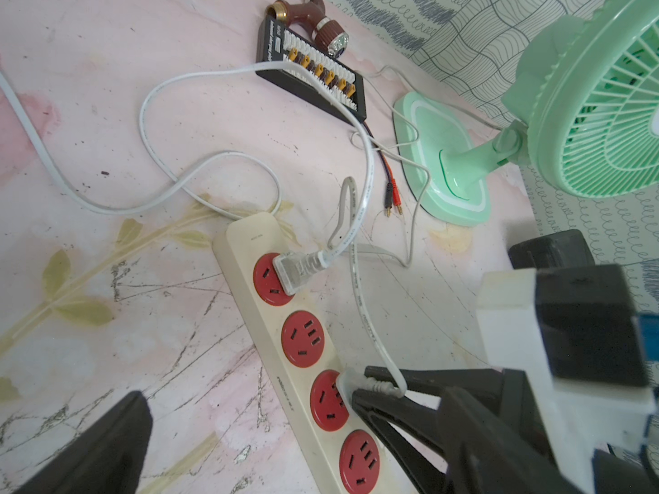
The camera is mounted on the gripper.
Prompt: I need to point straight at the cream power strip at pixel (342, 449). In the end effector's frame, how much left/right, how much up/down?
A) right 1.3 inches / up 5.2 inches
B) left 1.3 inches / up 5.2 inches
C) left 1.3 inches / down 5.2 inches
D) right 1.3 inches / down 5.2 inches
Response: D

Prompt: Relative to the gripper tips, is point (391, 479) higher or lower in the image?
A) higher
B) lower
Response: B

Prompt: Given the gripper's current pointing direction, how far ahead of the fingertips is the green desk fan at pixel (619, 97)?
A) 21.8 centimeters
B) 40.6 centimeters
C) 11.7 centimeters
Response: A

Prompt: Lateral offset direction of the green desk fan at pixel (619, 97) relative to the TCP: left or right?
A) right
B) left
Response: A

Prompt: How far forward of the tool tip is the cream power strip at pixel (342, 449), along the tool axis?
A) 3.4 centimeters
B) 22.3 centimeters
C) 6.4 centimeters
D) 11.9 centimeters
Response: C

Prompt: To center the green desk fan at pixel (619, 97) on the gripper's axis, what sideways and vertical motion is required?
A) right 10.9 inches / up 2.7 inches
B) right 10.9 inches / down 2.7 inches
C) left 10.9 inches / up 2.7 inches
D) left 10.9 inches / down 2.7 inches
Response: A

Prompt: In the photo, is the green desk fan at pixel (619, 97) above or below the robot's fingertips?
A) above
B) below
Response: A

